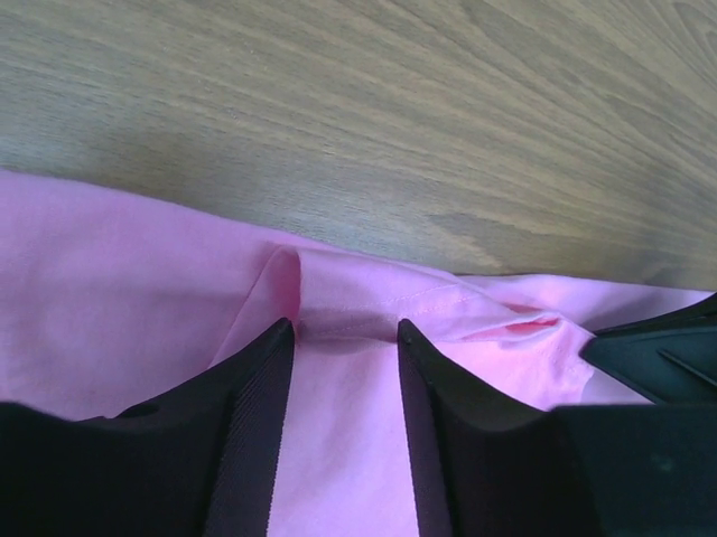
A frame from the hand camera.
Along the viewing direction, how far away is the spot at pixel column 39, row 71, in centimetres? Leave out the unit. 12.0
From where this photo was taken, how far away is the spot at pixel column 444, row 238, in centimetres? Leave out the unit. 20.0
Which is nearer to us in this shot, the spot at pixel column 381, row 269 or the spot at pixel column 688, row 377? spot at pixel column 381, row 269
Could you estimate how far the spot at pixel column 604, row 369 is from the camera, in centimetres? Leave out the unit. 23.3
